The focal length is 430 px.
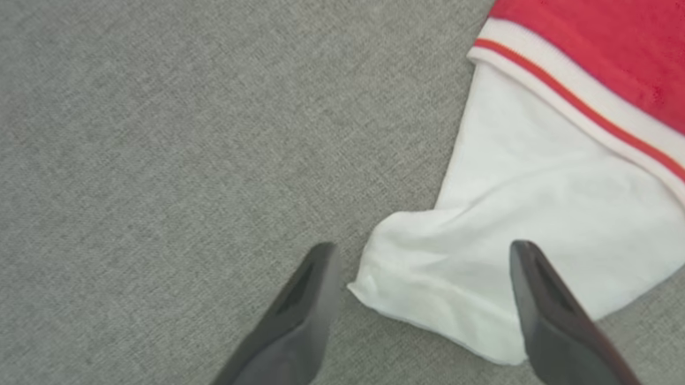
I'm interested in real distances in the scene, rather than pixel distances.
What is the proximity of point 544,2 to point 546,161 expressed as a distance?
57mm

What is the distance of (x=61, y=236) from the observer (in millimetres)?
174

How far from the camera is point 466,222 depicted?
5.68 inches

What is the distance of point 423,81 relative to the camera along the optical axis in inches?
6.55

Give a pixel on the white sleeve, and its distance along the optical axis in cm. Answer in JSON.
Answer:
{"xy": [543, 213], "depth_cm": 14.0}

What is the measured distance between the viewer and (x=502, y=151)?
0.15m

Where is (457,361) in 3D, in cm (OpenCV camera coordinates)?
(4.3, 6.4, 15.2)

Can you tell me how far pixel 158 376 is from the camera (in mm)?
163

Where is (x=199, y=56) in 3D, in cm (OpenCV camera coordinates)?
(-5.4, -5.2, 17.8)

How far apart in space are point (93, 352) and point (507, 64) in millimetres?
185

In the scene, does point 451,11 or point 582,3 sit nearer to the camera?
point 582,3

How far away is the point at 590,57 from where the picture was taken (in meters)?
0.14

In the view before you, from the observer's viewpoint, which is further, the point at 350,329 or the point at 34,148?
the point at 34,148

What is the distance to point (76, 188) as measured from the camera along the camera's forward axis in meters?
0.18

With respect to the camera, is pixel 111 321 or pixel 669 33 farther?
pixel 111 321

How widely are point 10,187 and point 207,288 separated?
0.281ft

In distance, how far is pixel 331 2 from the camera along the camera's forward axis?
0.18 m

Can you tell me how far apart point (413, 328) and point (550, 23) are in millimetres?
122
